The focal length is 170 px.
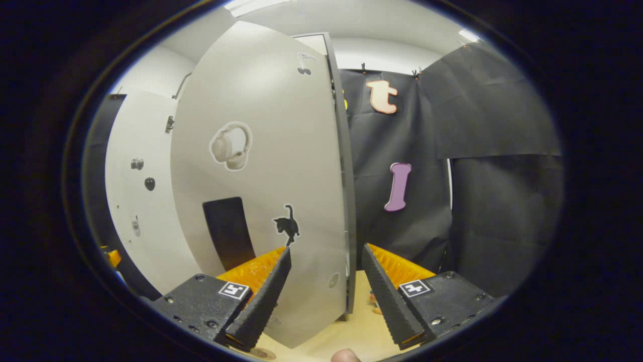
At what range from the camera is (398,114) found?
83.8 cm

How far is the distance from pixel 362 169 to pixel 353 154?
112 millimetres

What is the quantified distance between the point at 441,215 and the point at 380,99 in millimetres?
955

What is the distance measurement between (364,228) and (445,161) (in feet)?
2.43

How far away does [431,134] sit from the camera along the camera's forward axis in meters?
0.82

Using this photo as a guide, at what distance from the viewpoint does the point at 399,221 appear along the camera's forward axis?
910 mm

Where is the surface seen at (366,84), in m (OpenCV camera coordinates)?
(0.292, -0.738, 0.831)

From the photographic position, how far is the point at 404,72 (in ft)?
2.62

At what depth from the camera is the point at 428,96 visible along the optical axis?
29.08 inches

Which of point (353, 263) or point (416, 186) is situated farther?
point (416, 186)

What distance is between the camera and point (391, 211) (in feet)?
2.98

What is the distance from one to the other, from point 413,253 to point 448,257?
0.29 m

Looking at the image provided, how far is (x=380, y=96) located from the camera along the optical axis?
0.83 metres

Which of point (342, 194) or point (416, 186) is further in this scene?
point (416, 186)

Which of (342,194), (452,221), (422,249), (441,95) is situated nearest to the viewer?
(342,194)

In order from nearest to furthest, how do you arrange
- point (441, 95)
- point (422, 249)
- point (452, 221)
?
point (441, 95) < point (452, 221) < point (422, 249)

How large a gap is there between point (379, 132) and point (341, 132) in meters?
0.69

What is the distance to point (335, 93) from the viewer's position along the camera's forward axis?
28.2 cm

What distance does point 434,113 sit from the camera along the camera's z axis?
752 millimetres

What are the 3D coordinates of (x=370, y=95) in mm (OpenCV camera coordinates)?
(311, -634, 837)

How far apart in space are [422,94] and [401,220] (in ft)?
3.25

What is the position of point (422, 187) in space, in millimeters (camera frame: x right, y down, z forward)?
(638, 20, 873)
